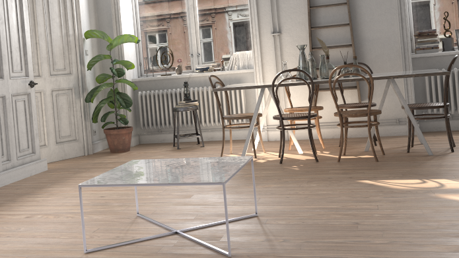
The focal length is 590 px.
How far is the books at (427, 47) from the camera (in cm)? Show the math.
Opposite edges: (415, 48), (438, 46)
Physical size ≈ 28.9 cm
Size in the image = √((438 − 415)² + (48 − 46)²) = 23 px
Depth = focal length × physical size ÷ size in the image = 590 × 28.9 ÷ 23 = 741.3 cm
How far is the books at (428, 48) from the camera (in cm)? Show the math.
Opposite edges: (415, 49), (439, 49)
Physical size ≈ 29.2 cm
Size in the image = 439 − 415 = 24 px
Depth = focal length × physical size ÷ size in the image = 590 × 29.2 ÷ 24 = 717.8 cm
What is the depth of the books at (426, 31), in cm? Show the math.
Opposite edges: (417, 31), (436, 31)
Physical size ≈ 24.0 cm
Size in the image = 436 − 417 = 19 px
Depth = focal length × physical size ÷ size in the image = 590 × 24.0 ÷ 19 = 745.3 cm
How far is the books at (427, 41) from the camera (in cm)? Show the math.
Opposite edges: (416, 40), (438, 41)
Physical size ≈ 27.4 cm
Size in the image = √((438 − 416)² + (41 − 40)²) = 22 px
Depth = focal length × physical size ÷ size in the image = 590 × 27.4 ÷ 22 = 734.8 cm
